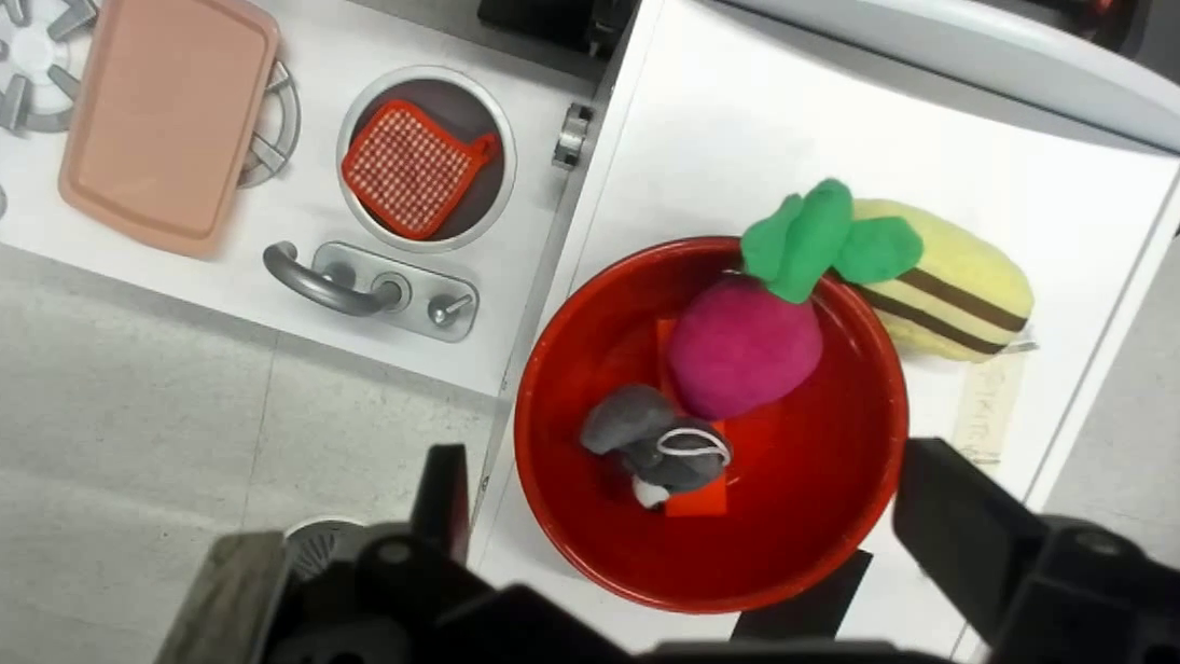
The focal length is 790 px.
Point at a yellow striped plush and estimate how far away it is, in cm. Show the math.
Location: (976, 260)
Edges: (925, 353), (949, 222)
Apparent span = sqrt((949 - 925)**2 + (353 - 222)**2) = 133 px
True span ~ 5.5 cm
Distance from the camera = focal length * true span / apparent span = 790 * 5.5 / 133 = 32.7 cm
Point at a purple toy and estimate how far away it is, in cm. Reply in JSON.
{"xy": [745, 346], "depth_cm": 30.4}
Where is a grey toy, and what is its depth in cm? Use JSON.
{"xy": [632, 417], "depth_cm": 33.7}
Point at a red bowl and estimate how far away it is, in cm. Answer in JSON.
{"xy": [791, 528], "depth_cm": 36.1}
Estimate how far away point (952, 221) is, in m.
0.357
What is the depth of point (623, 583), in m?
0.348
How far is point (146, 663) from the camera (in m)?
1.397
